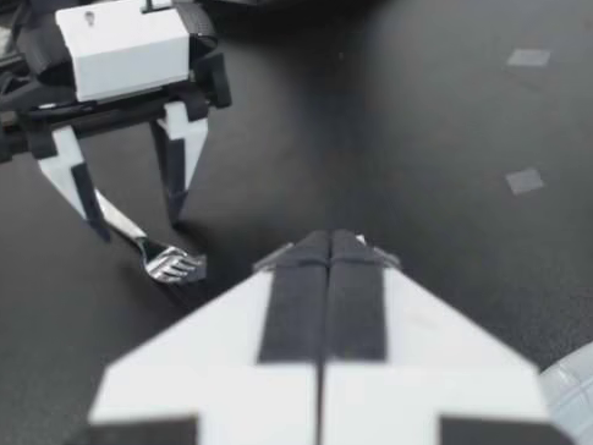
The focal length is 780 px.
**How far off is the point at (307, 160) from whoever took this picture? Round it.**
Depth: 55 cm.

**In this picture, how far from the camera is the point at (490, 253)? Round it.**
The point at (490, 253) sits about 43 cm away.

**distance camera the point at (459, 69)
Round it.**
That's 58 cm.

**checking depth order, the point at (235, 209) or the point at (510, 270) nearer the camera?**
Looks like the point at (510, 270).

